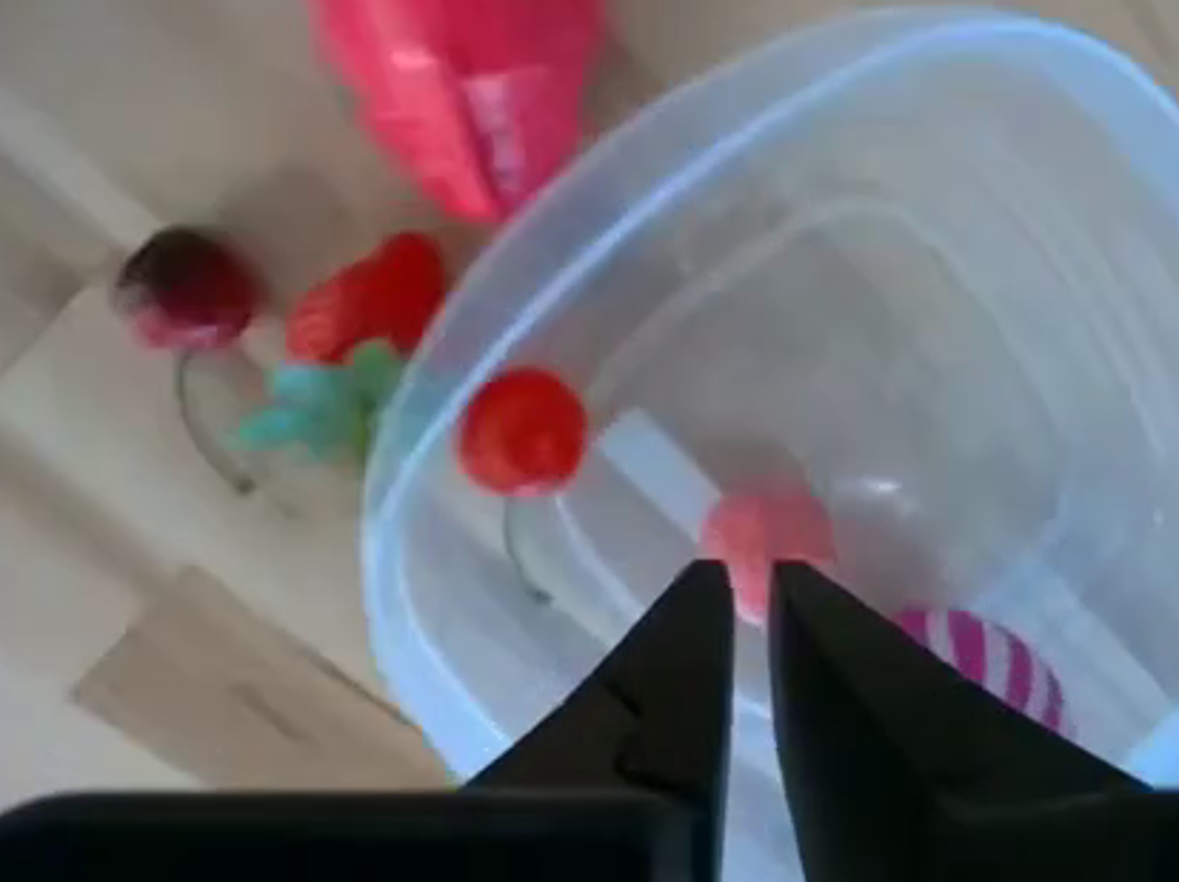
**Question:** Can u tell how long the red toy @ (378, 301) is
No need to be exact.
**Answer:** It's 29 millimeters long.

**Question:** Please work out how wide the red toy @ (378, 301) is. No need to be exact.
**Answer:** Roughly 16 millimeters.

